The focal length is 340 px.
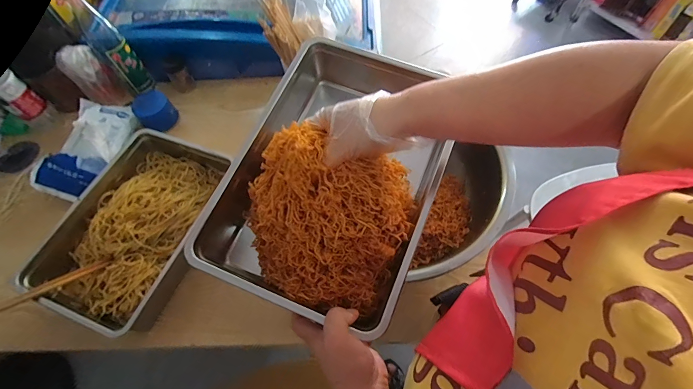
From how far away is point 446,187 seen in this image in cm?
60.5

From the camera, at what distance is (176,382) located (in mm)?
1141

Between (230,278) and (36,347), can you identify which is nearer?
(230,278)

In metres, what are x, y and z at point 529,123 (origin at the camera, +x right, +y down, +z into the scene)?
(0.160, -0.062, 0.292)

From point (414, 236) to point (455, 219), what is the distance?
0.201 metres

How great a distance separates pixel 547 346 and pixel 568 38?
2583mm

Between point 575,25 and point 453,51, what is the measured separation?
0.729 metres

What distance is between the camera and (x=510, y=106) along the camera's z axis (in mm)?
287

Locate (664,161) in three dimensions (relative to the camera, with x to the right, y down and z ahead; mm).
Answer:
(219, -22, 227)

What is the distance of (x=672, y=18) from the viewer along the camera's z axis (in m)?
1.691

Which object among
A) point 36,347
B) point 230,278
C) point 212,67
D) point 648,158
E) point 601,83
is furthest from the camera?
point 212,67

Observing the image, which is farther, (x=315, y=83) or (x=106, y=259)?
(x=106, y=259)

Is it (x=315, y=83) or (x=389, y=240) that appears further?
(x=315, y=83)

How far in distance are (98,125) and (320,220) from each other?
59.9 centimetres

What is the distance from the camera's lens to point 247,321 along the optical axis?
22.25 inches

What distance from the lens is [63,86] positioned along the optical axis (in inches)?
30.80

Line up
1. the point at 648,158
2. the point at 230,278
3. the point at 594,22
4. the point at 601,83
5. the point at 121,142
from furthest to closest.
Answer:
the point at 594,22
the point at 121,142
the point at 230,278
the point at 601,83
the point at 648,158

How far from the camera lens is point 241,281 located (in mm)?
348

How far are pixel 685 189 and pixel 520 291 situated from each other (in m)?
0.102

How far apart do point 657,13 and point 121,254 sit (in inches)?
98.63

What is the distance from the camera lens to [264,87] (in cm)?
78.6

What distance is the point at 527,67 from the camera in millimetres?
277

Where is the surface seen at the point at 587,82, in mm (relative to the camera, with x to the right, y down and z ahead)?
(191, -89, 264)
